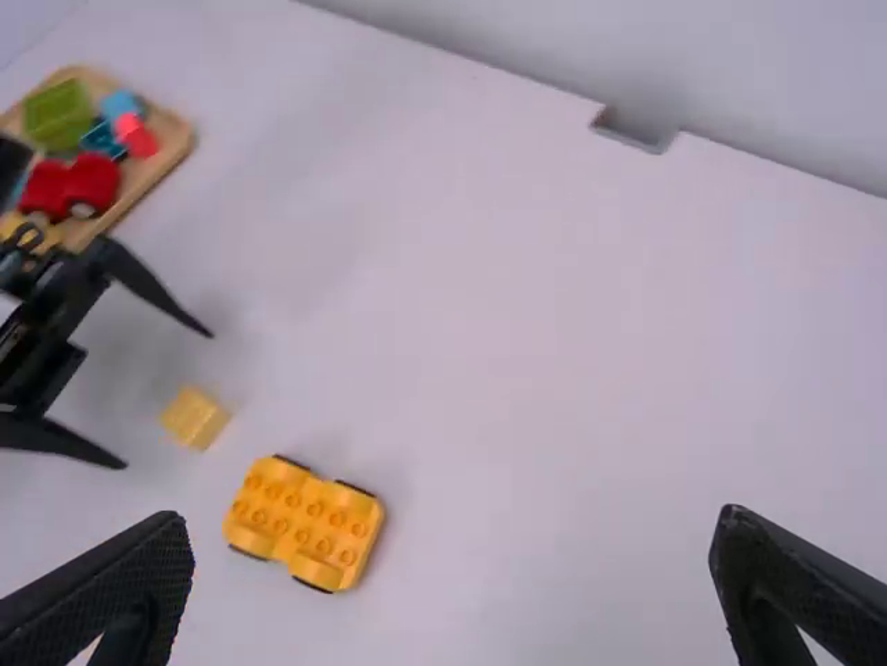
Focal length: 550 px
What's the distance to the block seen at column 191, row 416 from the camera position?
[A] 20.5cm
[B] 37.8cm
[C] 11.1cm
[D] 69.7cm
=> B
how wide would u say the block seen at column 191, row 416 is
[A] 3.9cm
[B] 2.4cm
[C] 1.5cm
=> A
